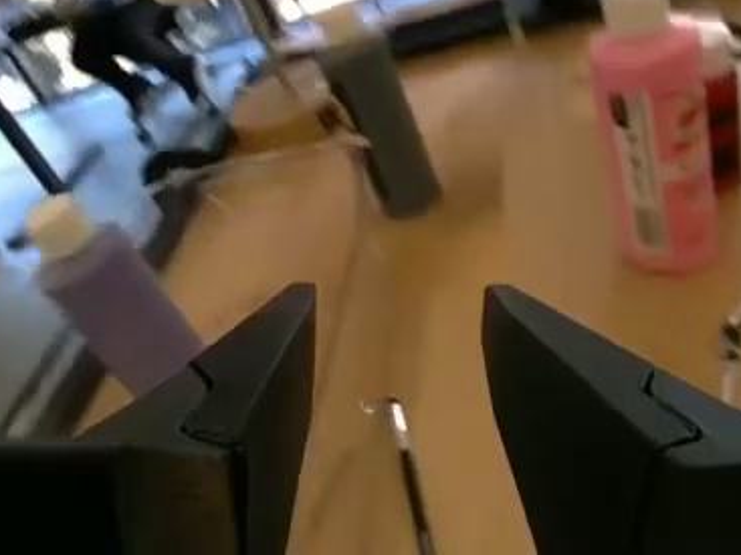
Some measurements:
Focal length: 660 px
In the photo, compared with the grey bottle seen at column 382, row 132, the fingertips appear lower.
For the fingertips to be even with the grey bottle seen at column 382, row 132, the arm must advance 14 in.
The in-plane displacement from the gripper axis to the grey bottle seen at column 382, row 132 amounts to 1 in to the right and 2 in down.
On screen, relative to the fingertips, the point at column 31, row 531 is lower.
